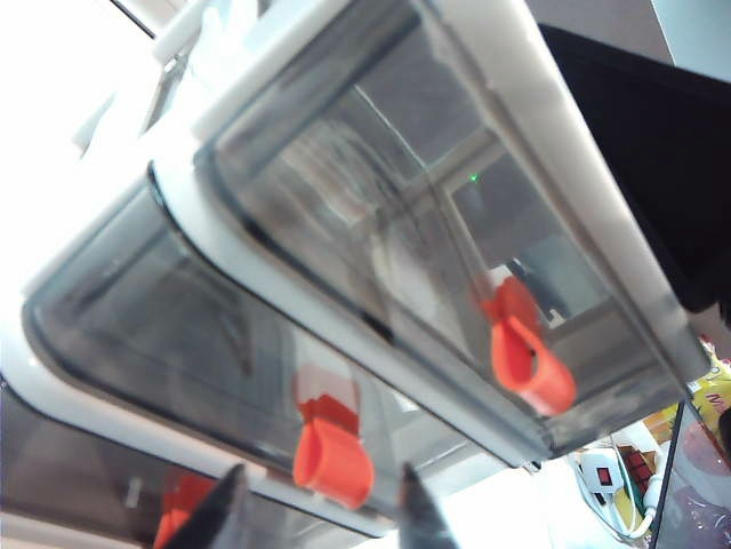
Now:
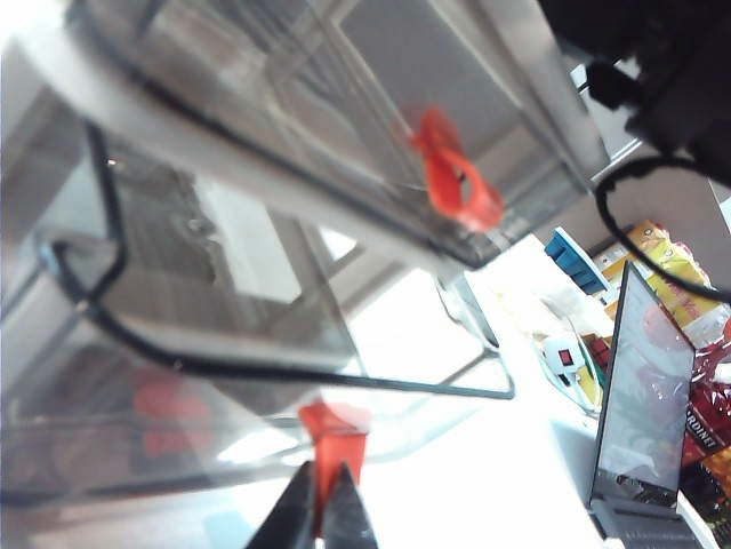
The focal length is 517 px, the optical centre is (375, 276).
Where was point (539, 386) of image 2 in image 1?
[576, 505]
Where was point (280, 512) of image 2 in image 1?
on the gripper
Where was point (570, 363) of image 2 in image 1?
[608, 483]
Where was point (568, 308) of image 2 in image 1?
hidden
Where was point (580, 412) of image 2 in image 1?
[616, 538]
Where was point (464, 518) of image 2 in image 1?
out of view
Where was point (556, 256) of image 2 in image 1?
hidden
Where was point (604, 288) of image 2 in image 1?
hidden
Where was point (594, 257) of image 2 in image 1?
hidden
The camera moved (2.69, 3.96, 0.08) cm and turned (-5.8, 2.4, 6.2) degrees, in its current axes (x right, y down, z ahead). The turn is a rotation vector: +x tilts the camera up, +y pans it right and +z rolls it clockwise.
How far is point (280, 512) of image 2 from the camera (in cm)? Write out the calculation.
Match in image 1: it moves with the camera, so can't triangulate
Estimated depth: about 8.2 cm
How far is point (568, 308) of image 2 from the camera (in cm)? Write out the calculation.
Match in image 1: hidden, so can't triangulate
Estimated depth: about 70.0 cm
